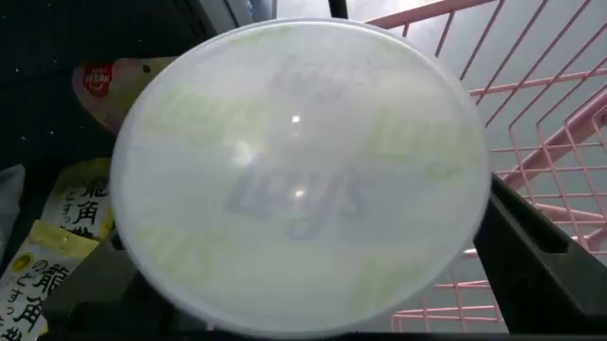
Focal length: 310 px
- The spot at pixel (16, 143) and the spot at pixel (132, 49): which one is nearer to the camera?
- The spot at pixel (132, 49).
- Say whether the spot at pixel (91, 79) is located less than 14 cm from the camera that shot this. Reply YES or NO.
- NO.
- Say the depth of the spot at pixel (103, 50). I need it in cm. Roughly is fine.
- ~29 cm.
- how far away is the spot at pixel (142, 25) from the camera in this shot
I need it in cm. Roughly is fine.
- ~27 cm.
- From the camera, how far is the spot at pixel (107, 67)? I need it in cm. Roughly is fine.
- ~29 cm.
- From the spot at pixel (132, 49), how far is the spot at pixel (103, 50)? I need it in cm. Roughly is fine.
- ~3 cm.
